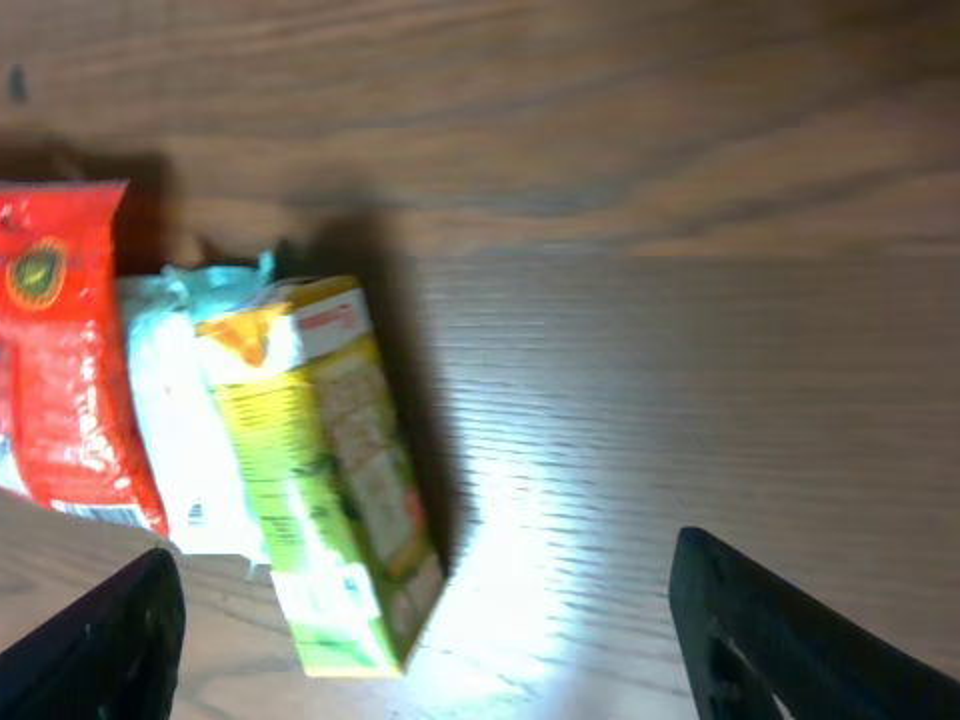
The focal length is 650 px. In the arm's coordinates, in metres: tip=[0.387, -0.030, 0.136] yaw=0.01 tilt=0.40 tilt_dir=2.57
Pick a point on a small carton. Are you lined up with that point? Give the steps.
Small carton: pixel (289, 357)
Going straight down, the gripper lands at: (552, 374)
Offset right in the image ≈ -0.073 m
Offset up in the image ≈ 0.012 m
Image right, in the arm's axes = (cos(yaw), sin(yaw)) = (cos(0.01), sin(0.01)) = (1.000, 0.010)
Image up, in the arm's axes = (-sin(yaw), cos(yaw)) = (-0.010, 1.000)
Move = offset right × image right + offset up × image up = -0.073 × (1.000, 0.010) + 0.012 × (-0.010, 1.000) = (-0.073, 0.011) m
Goal = tip + move = (0.387, -0.030) + (-0.073, 0.011) = (0.314, -0.019) m
Distance to move = √((-0.073)² + 0.011²) = 0.074 m
Lined up (within 0.02 m)? 0.074 ≥ 0.02, so no
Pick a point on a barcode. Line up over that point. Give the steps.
Barcode: pixel (111, 513)
Going straight down, the gripper lands at: (552, 374)
Offset right in the image ≈ -0.187 m
Offset up in the image ≈ -0.074 m
Image right, in the arm's axes = (cos(yaw), sin(yaw)) = (cos(0.01), sin(0.01)) = (1.000, 0.010)
Image up, in the arm's axes = (-sin(yaw), cos(yaw)) = (-0.010, 1.000)
Move = offset right × image right + offset up × image up = -0.187 × (1.000, 0.010) + (-0.074) × (-0.010, 1.000) = (-0.186, -0.076) m
Goal = tip + move = (0.387, -0.030) + (-0.186, -0.076) = (0.201, -0.106) m
Distance to move = √((-0.186)² + (-0.076)²) = 0.201 m
Lined up already (within 0.02 m)? 0.201 ≥ 0.02, so no
